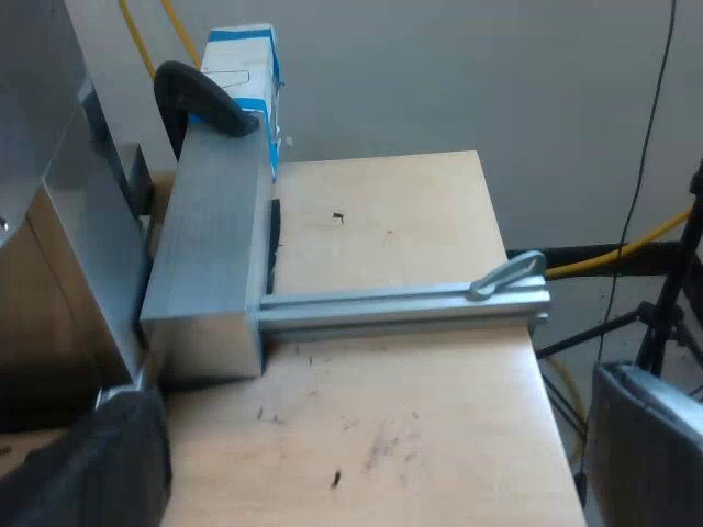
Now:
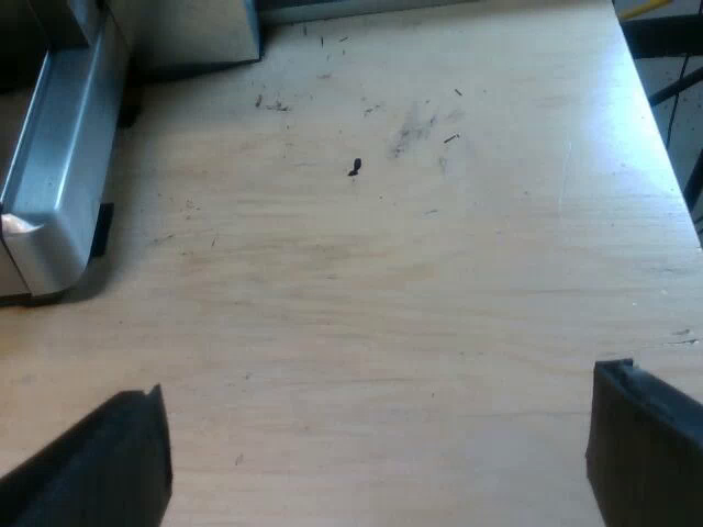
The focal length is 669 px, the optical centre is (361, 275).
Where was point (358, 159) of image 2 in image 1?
[338, 472]
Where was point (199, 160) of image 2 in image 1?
[211, 468]
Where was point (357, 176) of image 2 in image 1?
[337, 488]
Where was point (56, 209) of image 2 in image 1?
out of view
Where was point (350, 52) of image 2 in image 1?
[332, 371]
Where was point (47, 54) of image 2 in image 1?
[102, 390]
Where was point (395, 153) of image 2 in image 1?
[367, 468]
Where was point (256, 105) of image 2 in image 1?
[257, 418]
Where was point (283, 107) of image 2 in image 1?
[279, 420]
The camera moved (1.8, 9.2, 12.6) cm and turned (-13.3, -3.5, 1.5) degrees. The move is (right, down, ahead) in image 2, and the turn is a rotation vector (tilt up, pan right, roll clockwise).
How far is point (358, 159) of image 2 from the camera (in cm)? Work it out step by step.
Match in image 1: (338, 472)
Lens distortion: small
With the camera's turn undone = (338, 472) rotated by (13.3, 3.5, -1.5) degrees = (382, 311)
Disparity in y = 311 - 159 = 152 px
Pixels from centre = 311 - 275 = 36 px
Depth = (focal length × move down - pixels from centre × move ahead) / disparity = (669 × 9.2 - 36 × 12.6) / 152 = (6154.8 - 453.6) / 152 = 5701.2 / 152 = 37.5 cm
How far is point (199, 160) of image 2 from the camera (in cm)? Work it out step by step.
Match in image 1: (211, 468)
Lens distortion: small
With the camera's turn undone = (211, 468) rotated by (13.3, 3.5, -1.5) degrees = (261, 309)
Disparity in y = 309 - 160 = 149 px
Pixels from centre = 309 - 275 = 34 px
Depth = (focal length × move down - pixels from centre × move ahead) / disparity = (669 × 9.2 - 34 × 12.6) / 149 = (6154.8 - 428.4) / 149 = 5726.4 / 149 = 38.4 cm
